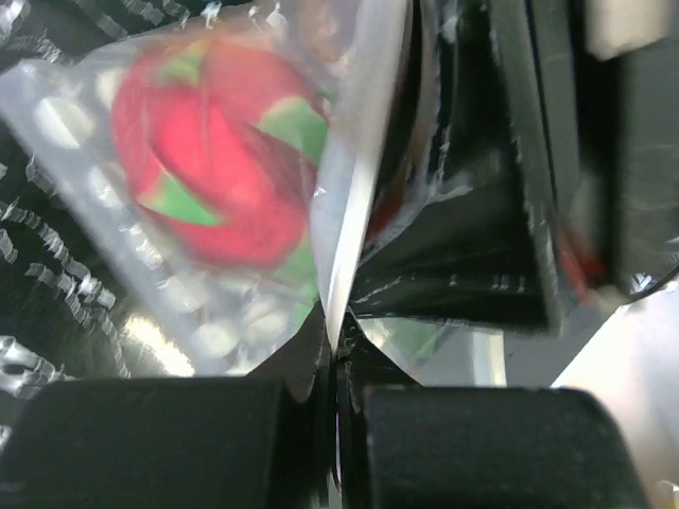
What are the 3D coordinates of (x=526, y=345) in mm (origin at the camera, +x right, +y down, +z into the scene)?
(180, 84, 400)

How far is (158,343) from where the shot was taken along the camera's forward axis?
310 mm

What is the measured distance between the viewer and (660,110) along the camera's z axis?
0.07 metres

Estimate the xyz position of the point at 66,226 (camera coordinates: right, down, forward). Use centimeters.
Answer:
(-19.3, -2.3, 28.8)

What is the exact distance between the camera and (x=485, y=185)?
84 millimetres

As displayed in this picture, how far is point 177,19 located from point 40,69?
99 mm

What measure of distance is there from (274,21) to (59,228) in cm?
21.9

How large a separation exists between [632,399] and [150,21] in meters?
0.59

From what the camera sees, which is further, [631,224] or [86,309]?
[86,309]

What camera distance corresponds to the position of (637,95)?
0.214ft

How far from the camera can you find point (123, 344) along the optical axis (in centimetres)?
30.3

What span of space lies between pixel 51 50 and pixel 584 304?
0.50 meters

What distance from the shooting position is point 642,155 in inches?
2.89

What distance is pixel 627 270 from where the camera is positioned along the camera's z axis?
9.6 centimetres

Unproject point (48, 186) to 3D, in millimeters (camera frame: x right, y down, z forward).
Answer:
(-203, -50, 284)

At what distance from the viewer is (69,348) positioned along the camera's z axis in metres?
0.29

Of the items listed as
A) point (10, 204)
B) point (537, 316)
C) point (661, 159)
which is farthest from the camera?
point (10, 204)

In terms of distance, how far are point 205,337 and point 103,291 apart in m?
0.08

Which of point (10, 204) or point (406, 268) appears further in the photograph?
point (10, 204)

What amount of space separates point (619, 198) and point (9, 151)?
346mm

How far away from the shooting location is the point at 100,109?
288mm

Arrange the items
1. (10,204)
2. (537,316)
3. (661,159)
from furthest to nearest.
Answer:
(10,204), (537,316), (661,159)

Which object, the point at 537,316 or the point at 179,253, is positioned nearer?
the point at 537,316
